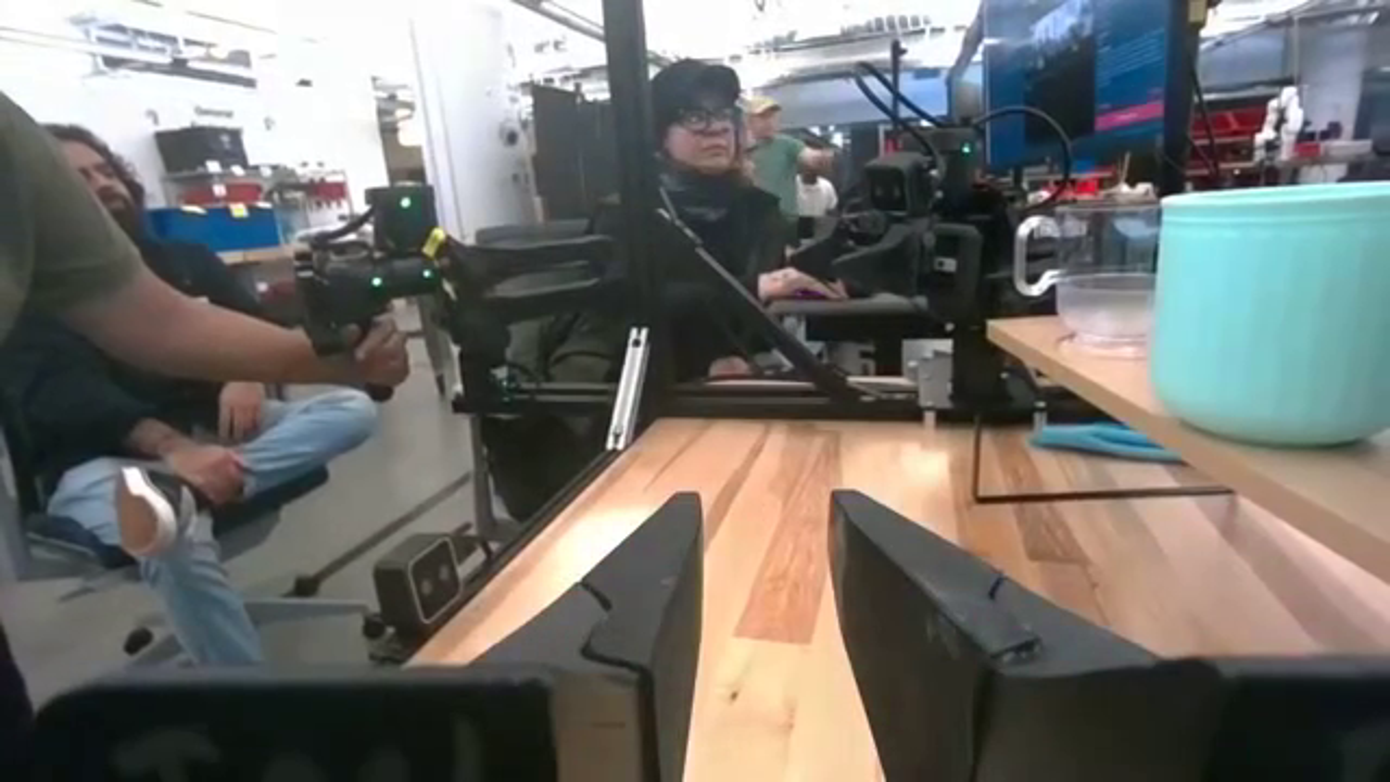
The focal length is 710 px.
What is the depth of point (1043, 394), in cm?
72.5
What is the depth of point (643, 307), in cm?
80.8
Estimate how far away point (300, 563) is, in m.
2.34
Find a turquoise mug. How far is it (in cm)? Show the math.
Location: (1271, 294)
Opposite edges: (1270, 190), (1270, 444)
Apparent span = 444 − 190 = 254 px
Physical span ≈ 8.7 cm
Depth = focal length × physical span / apparent span = 710 × 8.7 / 254 = 24.3 cm
